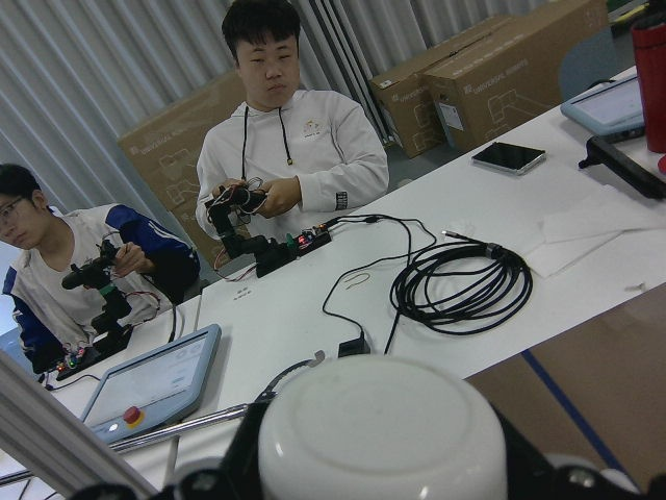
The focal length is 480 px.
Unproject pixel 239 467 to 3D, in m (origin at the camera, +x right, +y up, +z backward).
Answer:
(-0.023, -0.053, -0.117)

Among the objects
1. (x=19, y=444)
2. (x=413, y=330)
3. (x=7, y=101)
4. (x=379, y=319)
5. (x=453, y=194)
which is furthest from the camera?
(x=7, y=101)

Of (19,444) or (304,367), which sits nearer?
(19,444)

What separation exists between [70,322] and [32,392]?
1.124 m

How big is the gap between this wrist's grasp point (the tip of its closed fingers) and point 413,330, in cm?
62.6

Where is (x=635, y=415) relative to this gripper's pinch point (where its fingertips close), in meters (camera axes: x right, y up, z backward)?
(0.265, -0.094, -0.284)

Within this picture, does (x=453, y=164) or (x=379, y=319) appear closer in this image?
(x=379, y=319)

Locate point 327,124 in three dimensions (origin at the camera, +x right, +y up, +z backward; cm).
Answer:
(-2.3, 36.2, -139.7)

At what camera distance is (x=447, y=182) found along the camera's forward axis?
1095 mm

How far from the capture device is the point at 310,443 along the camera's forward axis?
110mm

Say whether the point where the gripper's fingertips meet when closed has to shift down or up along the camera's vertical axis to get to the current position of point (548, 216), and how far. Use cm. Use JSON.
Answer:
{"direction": "up", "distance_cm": 11.7}

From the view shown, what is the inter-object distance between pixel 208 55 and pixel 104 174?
3.352 feet

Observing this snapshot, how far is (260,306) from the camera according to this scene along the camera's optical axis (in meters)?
1.036

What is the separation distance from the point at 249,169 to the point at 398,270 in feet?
2.178

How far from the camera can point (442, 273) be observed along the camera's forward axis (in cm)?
84.5

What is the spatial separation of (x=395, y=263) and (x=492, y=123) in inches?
75.19

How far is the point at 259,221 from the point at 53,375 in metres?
0.644

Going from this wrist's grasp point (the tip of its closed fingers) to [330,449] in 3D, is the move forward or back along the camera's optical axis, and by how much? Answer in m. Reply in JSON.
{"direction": "back", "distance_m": 0.052}

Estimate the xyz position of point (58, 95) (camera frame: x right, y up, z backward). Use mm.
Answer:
(-1663, 931, -2902)

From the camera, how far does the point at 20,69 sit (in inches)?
110.57

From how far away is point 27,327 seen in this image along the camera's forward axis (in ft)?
4.790

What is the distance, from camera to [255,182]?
1.396m

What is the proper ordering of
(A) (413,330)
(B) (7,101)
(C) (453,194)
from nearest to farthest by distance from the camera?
(A) (413,330), (C) (453,194), (B) (7,101)

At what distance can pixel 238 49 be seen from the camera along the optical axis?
1273mm

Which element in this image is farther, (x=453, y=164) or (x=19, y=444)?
(x=453, y=164)

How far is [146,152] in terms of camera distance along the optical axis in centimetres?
270.3

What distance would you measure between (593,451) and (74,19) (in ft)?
10.668
